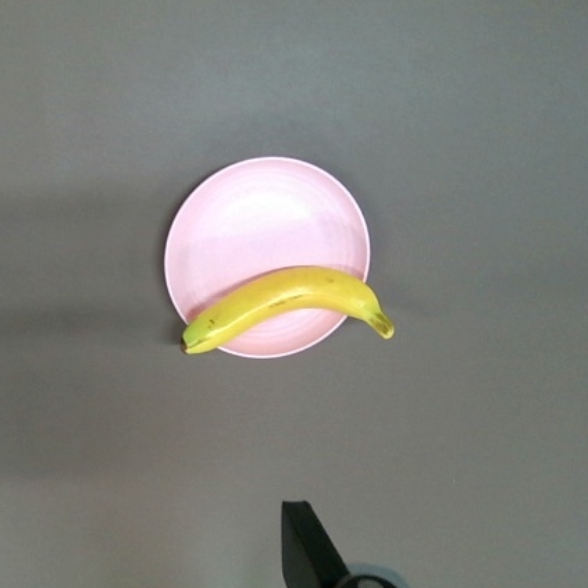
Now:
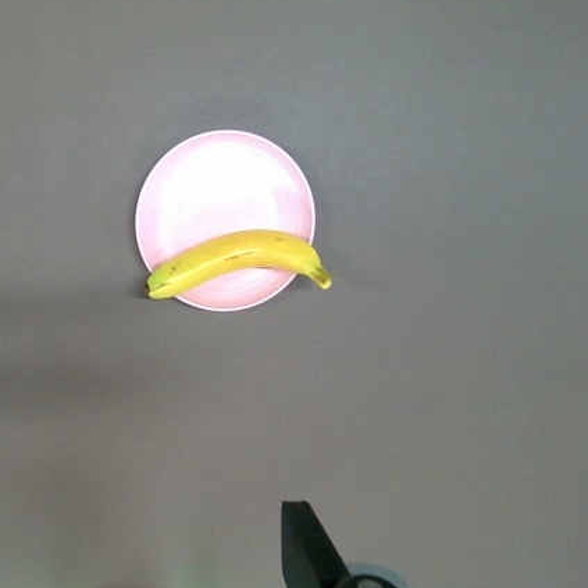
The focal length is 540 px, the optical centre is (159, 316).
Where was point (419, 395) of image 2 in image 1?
[482, 426]
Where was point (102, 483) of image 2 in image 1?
[143, 532]
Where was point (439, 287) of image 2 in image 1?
[508, 311]
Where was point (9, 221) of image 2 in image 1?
[20, 271]
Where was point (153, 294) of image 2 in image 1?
[190, 350]
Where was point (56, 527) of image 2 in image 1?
[98, 577]
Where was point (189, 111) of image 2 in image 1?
[219, 134]
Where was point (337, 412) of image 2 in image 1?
[392, 448]
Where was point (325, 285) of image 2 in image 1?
[387, 335]
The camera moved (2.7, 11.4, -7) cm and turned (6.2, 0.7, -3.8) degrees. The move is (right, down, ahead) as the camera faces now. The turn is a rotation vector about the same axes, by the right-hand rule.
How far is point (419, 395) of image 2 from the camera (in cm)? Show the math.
Match in image 1: (482, 426)
Lens distortion: small
Without the rotation = (482, 426) rotated by (-6.2, -0.7, 3.8) degrees = (473, 509)
Parallax in y = 509 - 395 = 114 px
Pixels from centre = 509 - 316 = 193 px
Depth = (focal length * move down - pixels from centre * move ahead) / parallax = (540 * 11.4 - 193 * (-7)) / 114 = (6156 - (-1351)) / 114 = 7507 / 114 = 65.9 cm
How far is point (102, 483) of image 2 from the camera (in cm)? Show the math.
Match in image 1: (143, 532)
Lens distortion: small
Without the rotation = (143, 532) rotated by (-6.2, -0.7, 3.8) degrees = (118, 601)
Parallax in y = 601 - 483 = 118 px
Pixels from centre = 601 - 316 = 285 px
Depth = (focal length * move down - pixels from centre * move ahead) / parallax = (540 * 11.4 - 285 * (-7)) / 118 = (6156 - (-1995)) / 118 = 8151 / 118 = 69.1 cm
